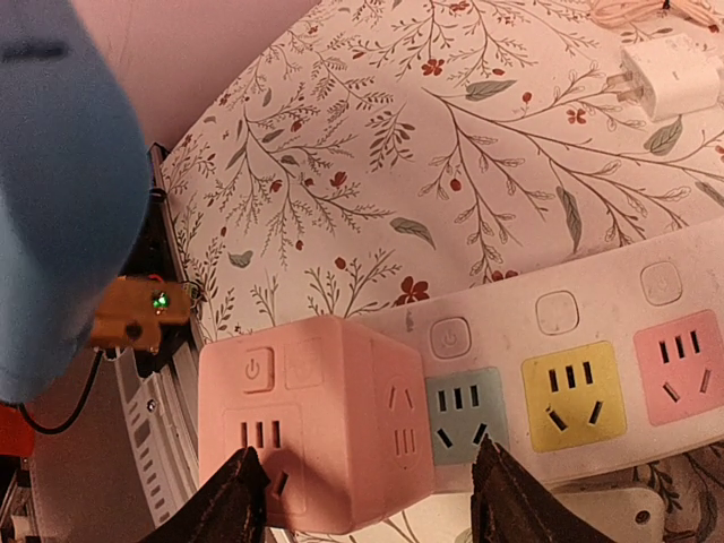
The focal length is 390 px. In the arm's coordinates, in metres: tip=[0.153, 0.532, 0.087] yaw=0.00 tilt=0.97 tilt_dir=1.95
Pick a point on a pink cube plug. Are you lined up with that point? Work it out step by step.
Pink cube plug: pixel (318, 420)
Spot straight below the gripper: (369, 466)
Gap right in the image ≈ -0.007 m
Gap up in the image ≈ 0.013 m
Image right, in the arm's axes = (cos(yaw), sin(yaw)) = (cos(0.00), sin(0.00)) = (1.000, 0.000)
Image up, in the arm's axes = (-sin(yaw), cos(yaw)) = (0.000, 1.000)
Move = gap right · image right + gap up · image up = -0.007 · (1.000, 0.000) + 0.013 · (0.000, 1.000) = (-0.007, 0.013) m
New position = tip + move = (0.153, 0.532) + (-0.007, 0.013) = (0.146, 0.545) m
Length of the move = √((-0.007)² + 0.013²) = 0.015 m
Lined up (within 0.02 m)? 0.015 < 0.02, so yes
